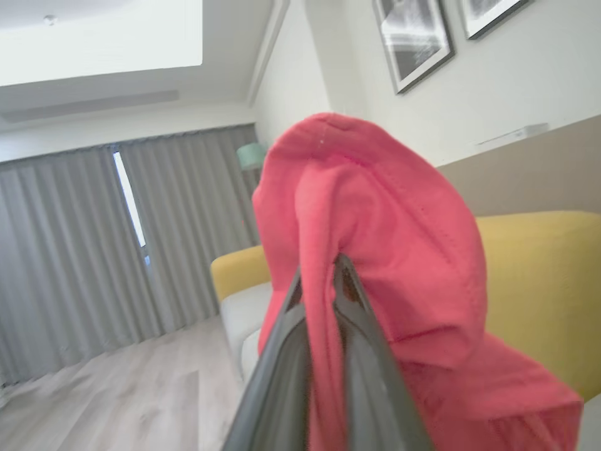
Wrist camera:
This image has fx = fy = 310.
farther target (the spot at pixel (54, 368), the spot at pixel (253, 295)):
The spot at pixel (54, 368).
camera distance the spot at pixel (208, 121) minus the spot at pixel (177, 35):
1.18 m.
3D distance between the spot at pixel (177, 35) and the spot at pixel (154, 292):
2.38 m.
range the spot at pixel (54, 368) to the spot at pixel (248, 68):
3.41 m.
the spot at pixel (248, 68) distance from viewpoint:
3.03 m.
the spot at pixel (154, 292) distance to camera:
3.27 m.
